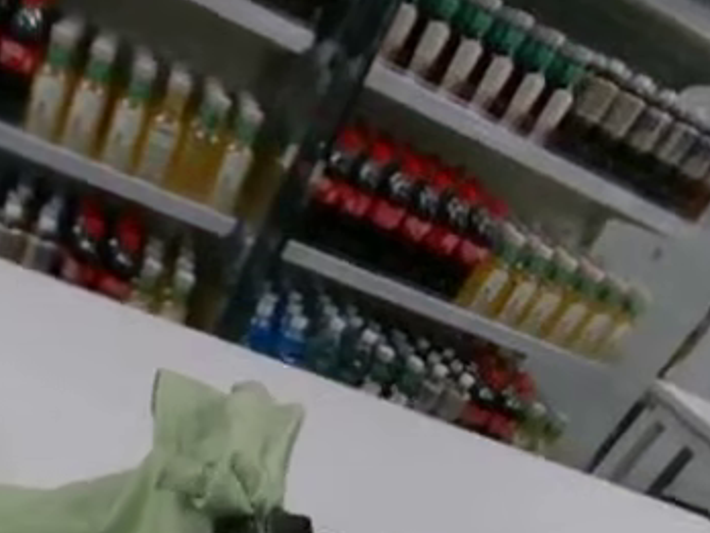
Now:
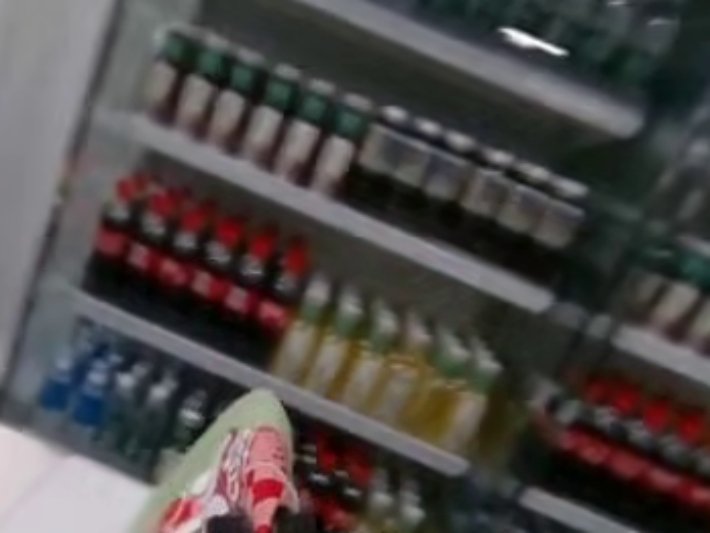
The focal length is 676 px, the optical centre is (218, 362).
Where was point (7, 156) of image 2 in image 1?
out of view
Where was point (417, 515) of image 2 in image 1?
[190, 281]
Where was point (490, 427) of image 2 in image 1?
[254, 181]
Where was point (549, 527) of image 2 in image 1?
[323, 291]
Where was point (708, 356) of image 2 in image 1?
[459, 101]
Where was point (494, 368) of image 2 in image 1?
[257, 117]
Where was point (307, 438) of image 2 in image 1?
[74, 207]
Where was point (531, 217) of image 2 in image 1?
out of view
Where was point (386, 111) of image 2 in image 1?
out of view
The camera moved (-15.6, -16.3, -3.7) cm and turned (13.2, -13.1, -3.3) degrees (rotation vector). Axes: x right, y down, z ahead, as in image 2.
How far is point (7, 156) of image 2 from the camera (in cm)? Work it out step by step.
Same point in image 1: out of view, so can't triangulate
Depth ≈ 196.0 cm
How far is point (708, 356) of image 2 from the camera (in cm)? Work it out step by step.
Same point in image 1: (459, 101)
Lens distortion: small
With the camera's turn undone = (459, 101) rotated by (-13.2, 13.1, 3.3) degrees = (642, 268)
Parallax in y = 268 - 356 = -88 px
Pixels from centre = 268 - 362 = -94 px
Depth = (focal length · move down - pixels from centre · move ahead) / parallax = (676 · (-16.3) - (-94) · (-3.7)) / (-88) = (-11018.8 - 347.8) / (-88) = -11366.6 / (-88) = 129.2 cm
